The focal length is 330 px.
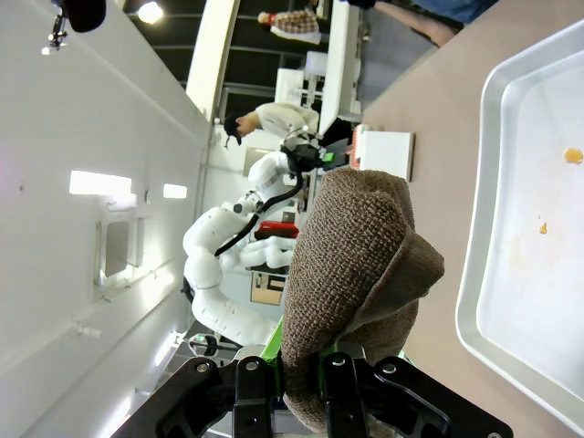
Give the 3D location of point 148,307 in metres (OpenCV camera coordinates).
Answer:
(-1.794, 1.015, 3.828)

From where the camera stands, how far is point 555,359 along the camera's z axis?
22.9 cm

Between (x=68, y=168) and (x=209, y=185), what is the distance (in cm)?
405.1

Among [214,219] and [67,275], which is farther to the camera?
[67,275]

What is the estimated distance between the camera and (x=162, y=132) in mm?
3728

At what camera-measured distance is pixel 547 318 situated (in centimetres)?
25.3

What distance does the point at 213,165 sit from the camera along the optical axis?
5975mm

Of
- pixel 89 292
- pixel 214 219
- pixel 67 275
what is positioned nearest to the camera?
pixel 214 219

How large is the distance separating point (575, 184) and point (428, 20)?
0.583 metres

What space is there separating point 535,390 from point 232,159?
6.078m

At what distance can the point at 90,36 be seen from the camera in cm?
181.9

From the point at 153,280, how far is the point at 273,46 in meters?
4.744

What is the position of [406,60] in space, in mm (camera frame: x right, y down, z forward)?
(1028, -1481, 2624)

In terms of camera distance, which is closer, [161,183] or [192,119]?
[161,183]

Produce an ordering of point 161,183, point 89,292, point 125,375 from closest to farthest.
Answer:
point 89,292 → point 125,375 → point 161,183

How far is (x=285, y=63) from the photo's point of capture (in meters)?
5.880

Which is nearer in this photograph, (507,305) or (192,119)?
(507,305)

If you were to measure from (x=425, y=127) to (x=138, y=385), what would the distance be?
4.207 metres

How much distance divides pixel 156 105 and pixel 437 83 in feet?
11.578

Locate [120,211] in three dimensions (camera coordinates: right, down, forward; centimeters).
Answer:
(-164.1, -13.9, 291.8)

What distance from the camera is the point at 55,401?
1751mm

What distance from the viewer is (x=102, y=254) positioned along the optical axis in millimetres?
2576

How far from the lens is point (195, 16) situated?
536.3cm
